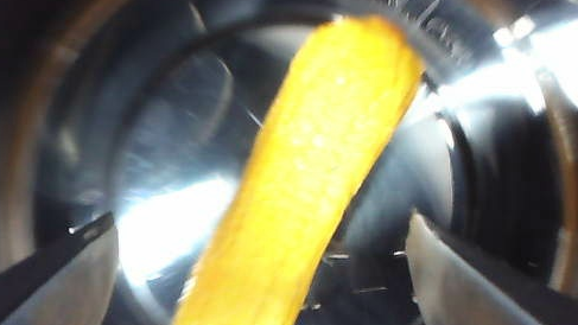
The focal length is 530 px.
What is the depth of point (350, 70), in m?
0.15
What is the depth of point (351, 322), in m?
0.19
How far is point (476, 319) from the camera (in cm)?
9.9
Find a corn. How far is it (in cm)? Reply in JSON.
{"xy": [291, 209], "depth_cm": 14.6}
